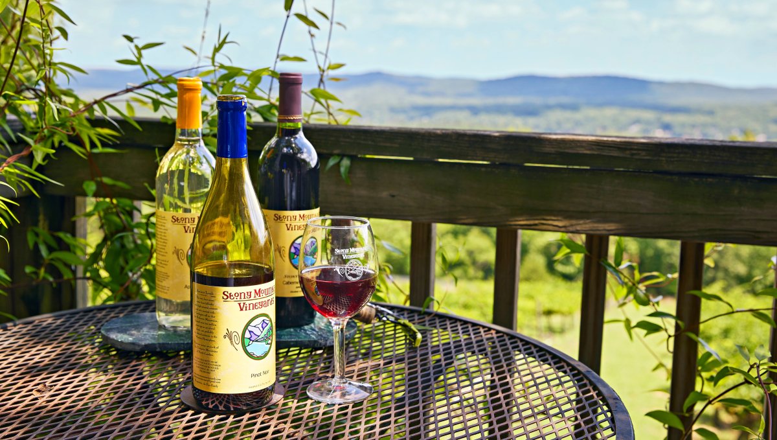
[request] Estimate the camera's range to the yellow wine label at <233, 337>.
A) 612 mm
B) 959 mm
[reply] B) 959 mm
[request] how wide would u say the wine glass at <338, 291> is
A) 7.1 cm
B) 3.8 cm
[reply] A) 7.1 cm
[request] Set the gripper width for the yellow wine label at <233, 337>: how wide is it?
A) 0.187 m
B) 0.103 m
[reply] B) 0.103 m
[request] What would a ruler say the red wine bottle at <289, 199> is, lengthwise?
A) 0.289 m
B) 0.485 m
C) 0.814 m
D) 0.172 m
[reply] A) 0.289 m
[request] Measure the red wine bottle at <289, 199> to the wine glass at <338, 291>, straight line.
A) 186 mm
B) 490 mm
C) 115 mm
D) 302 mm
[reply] A) 186 mm
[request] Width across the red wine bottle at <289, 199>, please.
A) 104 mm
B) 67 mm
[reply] B) 67 mm
